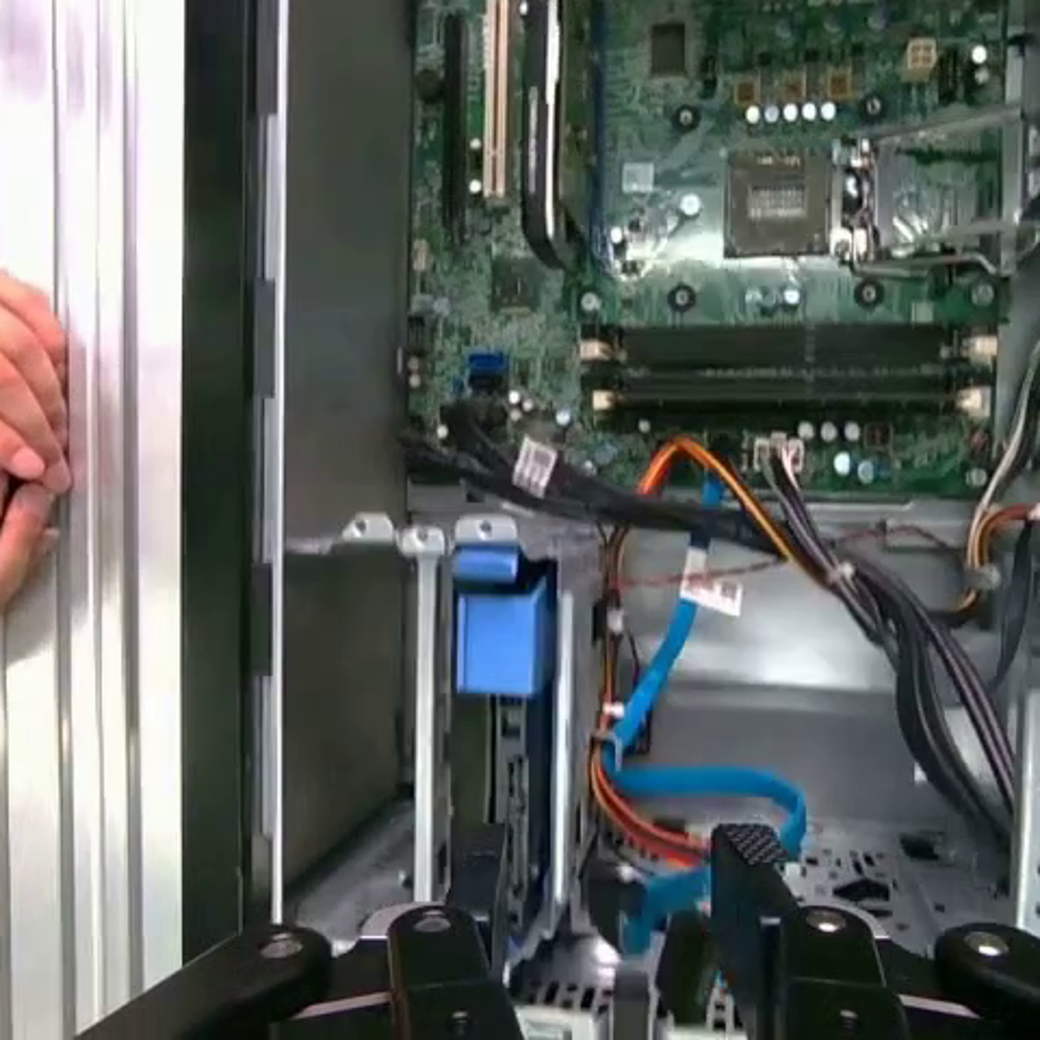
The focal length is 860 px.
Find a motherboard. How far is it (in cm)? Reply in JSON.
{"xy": [709, 217], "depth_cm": 35.8}
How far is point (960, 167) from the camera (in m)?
0.339
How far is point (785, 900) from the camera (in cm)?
12.0
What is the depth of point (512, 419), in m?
0.374
